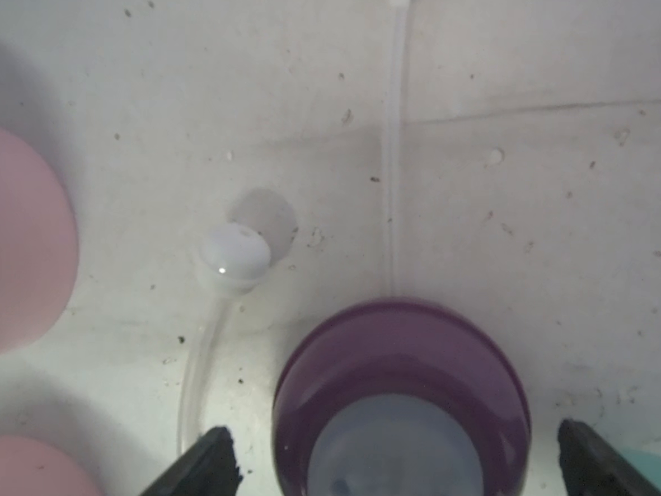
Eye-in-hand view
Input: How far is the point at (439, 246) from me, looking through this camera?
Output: 10.2 cm
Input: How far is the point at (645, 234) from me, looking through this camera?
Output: 8.8 cm
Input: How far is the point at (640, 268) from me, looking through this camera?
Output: 9.0 cm
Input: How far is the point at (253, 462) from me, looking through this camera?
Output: 12.5 cm
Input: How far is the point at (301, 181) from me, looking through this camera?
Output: 10.9 cm
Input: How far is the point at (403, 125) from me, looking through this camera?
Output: 10.0 cm
